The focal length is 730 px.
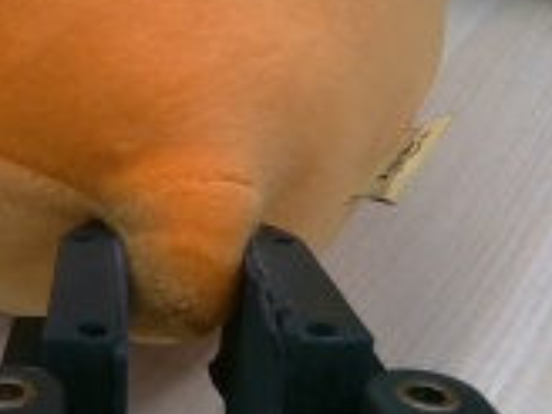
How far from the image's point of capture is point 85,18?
9.5cm

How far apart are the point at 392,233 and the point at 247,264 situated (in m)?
0.095

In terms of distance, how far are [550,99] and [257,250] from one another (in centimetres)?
15.7

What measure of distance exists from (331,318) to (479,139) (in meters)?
0.140

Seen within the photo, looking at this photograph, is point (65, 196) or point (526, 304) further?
point (526, 304)

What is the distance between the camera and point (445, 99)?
21.9cm

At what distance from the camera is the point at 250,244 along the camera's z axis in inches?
3.70

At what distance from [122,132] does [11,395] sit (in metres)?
0.034

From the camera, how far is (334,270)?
170 millimetres

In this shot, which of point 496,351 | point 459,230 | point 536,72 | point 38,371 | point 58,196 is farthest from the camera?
point 536,72

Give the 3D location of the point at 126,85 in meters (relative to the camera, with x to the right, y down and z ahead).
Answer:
(-0.018, -0.015, 0.087)

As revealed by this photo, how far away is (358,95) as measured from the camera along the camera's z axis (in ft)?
0.360

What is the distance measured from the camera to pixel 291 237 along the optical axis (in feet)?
0.319

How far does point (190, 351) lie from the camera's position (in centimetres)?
14.5

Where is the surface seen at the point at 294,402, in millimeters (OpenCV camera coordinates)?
(2, 20, 76)

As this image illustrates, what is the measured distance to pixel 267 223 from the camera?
0.102m

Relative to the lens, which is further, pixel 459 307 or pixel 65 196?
pixel 459 307

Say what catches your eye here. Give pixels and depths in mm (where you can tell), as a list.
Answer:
- orange plush toy (25, 28): 94 mm
- small tan label (408, 159)
